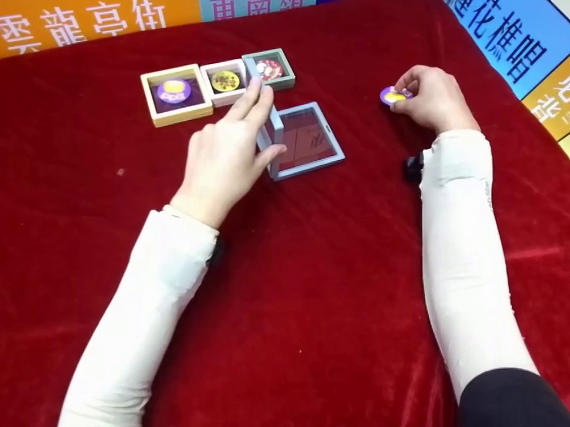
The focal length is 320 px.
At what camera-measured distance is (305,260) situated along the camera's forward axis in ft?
1.347

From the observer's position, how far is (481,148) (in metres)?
0.396

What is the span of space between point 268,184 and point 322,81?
0.217 meters

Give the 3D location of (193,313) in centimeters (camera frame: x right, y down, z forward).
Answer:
(-10.6, 11.5, 36.8)

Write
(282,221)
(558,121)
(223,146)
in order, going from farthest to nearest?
(558,121) → (282,221) → (223,146)

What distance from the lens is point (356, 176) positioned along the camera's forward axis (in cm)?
47.0

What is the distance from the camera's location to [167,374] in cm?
33.9

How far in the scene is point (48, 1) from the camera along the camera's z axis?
48.6 cm

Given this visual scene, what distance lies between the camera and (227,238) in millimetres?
410

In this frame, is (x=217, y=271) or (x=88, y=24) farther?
(x=88, y=24)

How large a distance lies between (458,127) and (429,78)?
87 mm

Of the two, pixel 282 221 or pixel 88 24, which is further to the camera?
pixel 88 24

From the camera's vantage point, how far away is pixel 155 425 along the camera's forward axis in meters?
0.322

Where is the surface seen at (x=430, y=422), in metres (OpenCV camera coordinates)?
(0.154, 0.222, 0.352)

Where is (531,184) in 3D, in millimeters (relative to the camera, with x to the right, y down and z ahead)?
(360, -43, 498)

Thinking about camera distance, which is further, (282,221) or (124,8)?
(124,8)

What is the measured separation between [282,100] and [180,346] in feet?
1.270

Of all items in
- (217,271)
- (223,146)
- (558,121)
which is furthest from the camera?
(558,121)

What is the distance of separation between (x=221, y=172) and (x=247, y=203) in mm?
132

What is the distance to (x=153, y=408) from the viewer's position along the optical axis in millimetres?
326

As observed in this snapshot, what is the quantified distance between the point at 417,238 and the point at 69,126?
20.27 inches

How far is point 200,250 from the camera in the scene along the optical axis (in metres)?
0.296

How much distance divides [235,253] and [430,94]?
1.061 ft
